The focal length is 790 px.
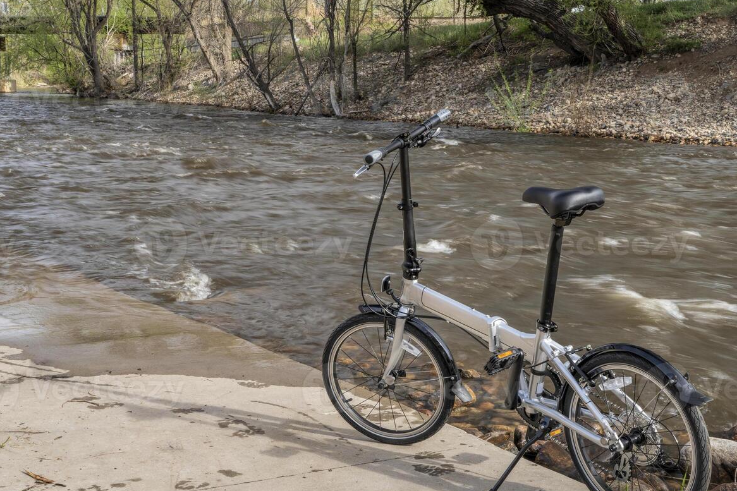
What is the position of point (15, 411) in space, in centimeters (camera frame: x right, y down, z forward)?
(-176, 83, 393)

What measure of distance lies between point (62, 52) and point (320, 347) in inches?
1696

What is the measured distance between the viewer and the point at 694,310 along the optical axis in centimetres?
669

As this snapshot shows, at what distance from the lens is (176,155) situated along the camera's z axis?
16.7 meters

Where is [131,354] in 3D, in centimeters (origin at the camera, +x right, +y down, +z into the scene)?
(-154, 71, 511)

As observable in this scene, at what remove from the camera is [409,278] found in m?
3.81

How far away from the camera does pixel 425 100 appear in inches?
1018

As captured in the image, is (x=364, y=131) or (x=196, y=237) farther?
(x=364, y=131)

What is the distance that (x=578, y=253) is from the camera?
28.9ft

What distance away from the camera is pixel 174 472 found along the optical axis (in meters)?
3.33

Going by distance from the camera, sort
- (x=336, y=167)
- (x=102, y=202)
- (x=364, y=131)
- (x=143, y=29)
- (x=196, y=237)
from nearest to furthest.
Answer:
1. (x=196, y=237)
2. (x=102, y=202)
3. (x=336, y=167)
4. (x=364, y=131)
5. (x=143, y=29)

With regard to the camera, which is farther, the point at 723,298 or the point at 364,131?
the point at 364,131

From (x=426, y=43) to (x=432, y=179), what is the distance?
54.2ft

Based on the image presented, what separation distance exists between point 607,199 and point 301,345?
7.68 meters

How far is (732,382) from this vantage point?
516cm

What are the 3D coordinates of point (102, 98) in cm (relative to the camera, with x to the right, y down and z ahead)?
(-1339, -740, 3991)

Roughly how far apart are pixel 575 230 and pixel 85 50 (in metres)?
36.2

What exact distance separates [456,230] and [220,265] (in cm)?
330

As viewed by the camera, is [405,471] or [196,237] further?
[196,237]

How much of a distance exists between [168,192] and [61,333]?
7168 mm

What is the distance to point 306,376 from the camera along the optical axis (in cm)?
479

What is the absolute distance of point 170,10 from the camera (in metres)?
38.2

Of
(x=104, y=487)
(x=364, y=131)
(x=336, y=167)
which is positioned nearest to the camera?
(x=104, y=487)
